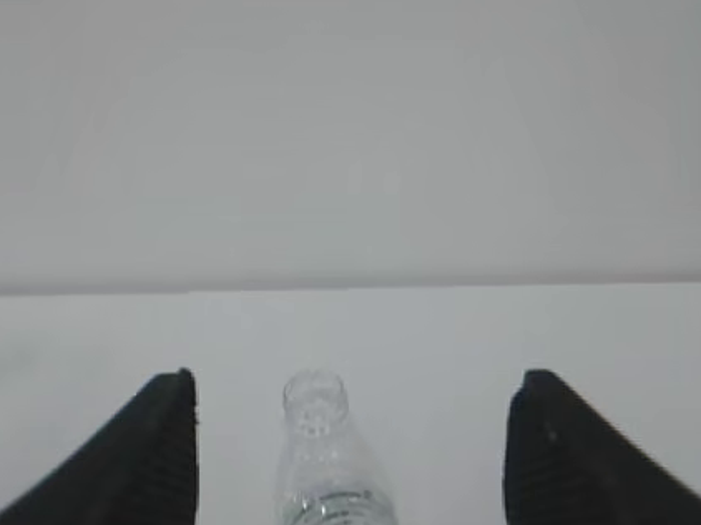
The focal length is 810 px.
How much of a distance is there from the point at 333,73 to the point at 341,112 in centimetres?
3.3

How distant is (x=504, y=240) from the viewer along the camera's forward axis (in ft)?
2.299

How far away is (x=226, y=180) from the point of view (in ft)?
2.276

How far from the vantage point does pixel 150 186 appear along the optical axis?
2.318 feet

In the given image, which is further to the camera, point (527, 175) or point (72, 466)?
point (527, 175)

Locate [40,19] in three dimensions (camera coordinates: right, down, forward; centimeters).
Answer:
(-23.8, -18.7, 62.4)

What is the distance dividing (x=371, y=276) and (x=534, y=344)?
16.3 cm

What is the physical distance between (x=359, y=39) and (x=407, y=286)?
23.3 centimetres

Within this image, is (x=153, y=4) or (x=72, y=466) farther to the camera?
(x=153, y=4)

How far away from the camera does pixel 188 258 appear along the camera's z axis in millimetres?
749

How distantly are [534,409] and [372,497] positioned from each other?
0.299m

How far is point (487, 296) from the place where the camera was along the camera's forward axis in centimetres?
70.9

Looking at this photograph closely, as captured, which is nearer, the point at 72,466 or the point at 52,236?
the point at 72,466

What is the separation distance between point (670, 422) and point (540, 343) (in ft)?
0.393

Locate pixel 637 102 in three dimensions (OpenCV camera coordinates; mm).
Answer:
(216, -121, 612)

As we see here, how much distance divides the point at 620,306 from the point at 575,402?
602 mm

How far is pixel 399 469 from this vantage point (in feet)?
1.812

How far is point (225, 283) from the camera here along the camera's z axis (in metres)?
0.762

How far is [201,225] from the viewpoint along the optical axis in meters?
0.725

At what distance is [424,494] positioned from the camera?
1.748 ft

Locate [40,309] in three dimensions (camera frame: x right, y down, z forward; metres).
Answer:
(-0.289, 0.044, 0.766)
